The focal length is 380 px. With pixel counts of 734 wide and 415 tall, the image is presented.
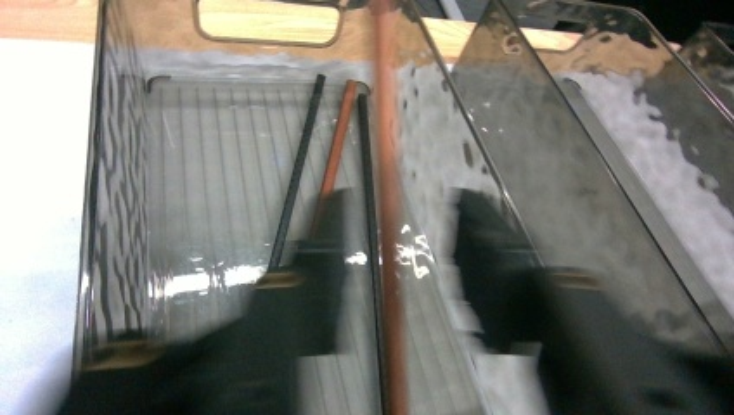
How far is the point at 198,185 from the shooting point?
0.677 ft

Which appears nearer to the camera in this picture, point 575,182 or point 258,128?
point 575,182

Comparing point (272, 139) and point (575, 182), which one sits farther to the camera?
point (272, 139)

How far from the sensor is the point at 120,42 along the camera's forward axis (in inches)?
6.81

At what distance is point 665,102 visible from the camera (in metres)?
0.30

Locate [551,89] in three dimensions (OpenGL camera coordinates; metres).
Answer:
(0.108, 0.070, -0.220)

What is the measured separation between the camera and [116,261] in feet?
0.43

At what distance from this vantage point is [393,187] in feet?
0.79

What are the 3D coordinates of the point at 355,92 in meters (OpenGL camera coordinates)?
(-0.008, 0.084, -0.273)

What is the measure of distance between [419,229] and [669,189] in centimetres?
22.4

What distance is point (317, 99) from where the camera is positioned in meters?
0.26

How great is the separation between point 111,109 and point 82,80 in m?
0.11

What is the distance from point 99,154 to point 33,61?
15.7 centimetres

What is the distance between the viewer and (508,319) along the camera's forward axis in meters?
0.07

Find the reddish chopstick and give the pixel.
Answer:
[386, 199]

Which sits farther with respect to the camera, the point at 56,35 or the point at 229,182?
the point at 56,35

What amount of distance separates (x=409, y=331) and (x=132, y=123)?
173 mm

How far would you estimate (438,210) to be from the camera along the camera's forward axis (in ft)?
0.69
